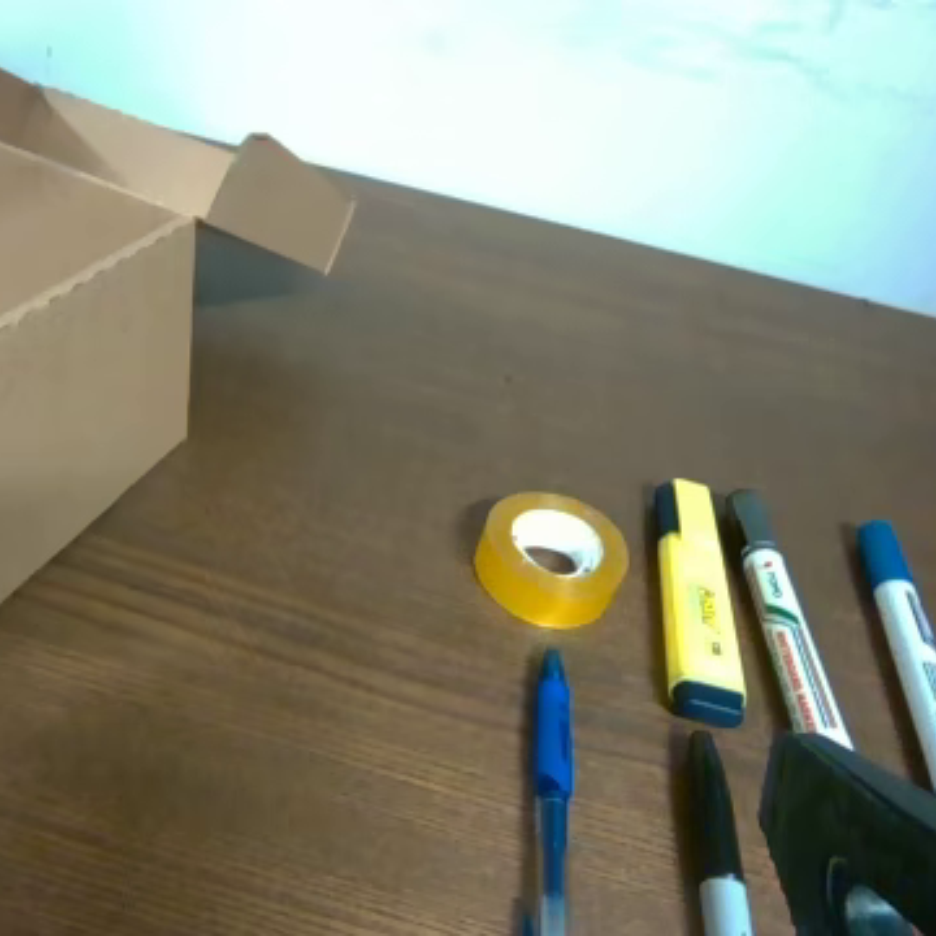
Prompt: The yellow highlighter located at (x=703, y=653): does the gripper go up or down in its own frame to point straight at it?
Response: down

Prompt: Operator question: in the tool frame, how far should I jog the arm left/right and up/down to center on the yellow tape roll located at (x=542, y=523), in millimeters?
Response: right by 68 millimeters, down by 88 millimeters

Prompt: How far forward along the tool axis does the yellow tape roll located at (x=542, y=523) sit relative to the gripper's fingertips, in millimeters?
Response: 222 millimeters

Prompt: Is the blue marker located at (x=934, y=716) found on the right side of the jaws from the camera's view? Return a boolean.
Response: true

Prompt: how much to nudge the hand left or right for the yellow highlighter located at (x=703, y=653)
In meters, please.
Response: right by 0.118 meters

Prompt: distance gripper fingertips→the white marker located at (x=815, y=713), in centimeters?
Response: 24.8 centimeters

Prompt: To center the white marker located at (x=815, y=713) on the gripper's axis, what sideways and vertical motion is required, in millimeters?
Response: right by 151 millimeters, down by 123 millimeters

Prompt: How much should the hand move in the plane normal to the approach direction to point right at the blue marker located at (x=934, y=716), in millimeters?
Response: right by 197 millimeters, down by 129 millimeters

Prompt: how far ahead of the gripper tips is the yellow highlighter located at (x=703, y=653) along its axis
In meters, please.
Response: 0.171 meters

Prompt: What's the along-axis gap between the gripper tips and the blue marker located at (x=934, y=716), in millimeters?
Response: 158 millimeters

